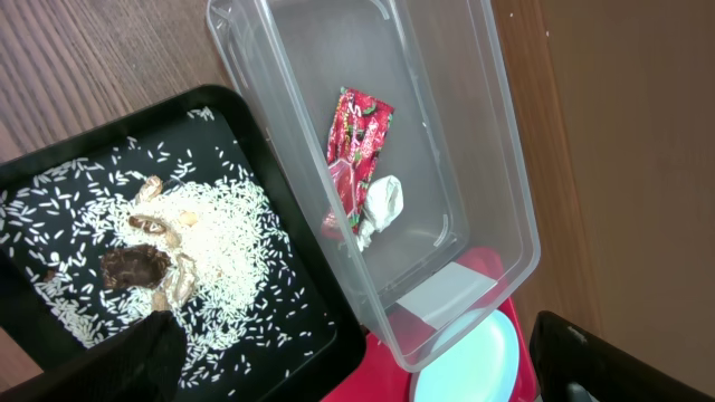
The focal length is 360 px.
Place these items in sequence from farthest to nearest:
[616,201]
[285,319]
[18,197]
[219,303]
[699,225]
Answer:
[616,201], [699,225], [285,319], [219,303], [18,197]

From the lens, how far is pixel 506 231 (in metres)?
0.364

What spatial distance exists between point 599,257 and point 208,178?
613 mm

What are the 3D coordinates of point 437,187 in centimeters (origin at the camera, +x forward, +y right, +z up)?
(40.7, 8.8, 1.7)

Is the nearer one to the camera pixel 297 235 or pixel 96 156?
pixel 96 156

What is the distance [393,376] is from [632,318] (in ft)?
1.527

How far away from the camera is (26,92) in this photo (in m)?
0.229

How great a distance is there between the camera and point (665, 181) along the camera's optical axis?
462mm

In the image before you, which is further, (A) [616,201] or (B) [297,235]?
(A) [616,201]

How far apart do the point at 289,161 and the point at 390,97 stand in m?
0.144

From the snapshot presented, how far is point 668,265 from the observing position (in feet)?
1.678

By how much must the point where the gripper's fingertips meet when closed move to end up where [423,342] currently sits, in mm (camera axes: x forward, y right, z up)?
(201, 55, -81)

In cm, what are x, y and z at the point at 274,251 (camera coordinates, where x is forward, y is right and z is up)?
(31.8, -7.4, -4.4)

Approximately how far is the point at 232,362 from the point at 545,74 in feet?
1.693

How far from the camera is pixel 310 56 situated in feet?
1.048

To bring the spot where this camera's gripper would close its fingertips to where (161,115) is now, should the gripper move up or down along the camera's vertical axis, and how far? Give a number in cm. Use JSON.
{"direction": "up", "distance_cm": 9.5}

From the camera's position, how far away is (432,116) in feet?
1.265

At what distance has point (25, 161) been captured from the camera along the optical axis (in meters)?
0.218

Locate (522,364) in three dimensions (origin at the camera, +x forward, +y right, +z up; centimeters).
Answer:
(51.8, 23.6, -23.4)

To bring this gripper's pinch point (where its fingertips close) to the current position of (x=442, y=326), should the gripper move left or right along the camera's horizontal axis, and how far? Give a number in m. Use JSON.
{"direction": "right", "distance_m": 0.073}

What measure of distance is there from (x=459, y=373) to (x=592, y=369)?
17.21 inches

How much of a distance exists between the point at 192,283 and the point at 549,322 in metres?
0.266

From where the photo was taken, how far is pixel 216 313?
298 mm

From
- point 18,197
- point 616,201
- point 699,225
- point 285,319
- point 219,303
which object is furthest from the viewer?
point 616,201

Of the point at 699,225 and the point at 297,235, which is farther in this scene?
the point at 699,225

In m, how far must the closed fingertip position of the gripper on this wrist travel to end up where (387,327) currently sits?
0.181

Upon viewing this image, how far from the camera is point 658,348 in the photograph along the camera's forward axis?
1.941 ft
